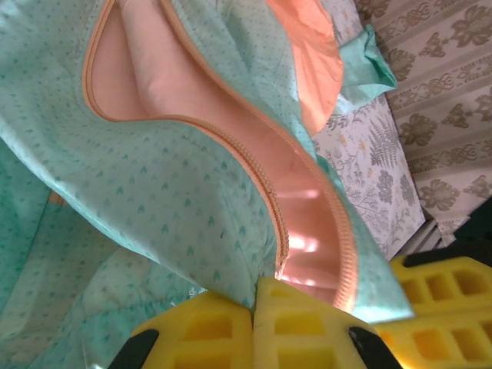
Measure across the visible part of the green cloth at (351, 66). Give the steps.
Real span ~ 10.3 cm
Opposite edges: (342, 46), (367, 103)
Span in the image = sqrt((367 - 342)**2 + (103 - 46)**2) = 62 px
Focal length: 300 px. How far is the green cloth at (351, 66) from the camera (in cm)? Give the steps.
Depth = focal length * real span / span in the image = 300 * 10.3 / 62 = 49.8 cm
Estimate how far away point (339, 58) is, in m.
0.408
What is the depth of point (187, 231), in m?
0.081
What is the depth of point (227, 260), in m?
0.075
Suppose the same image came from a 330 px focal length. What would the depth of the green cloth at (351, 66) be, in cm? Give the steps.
Depth = focal length * real span / span in the image = 330 * 10.3 / 62 = 54.8 cm
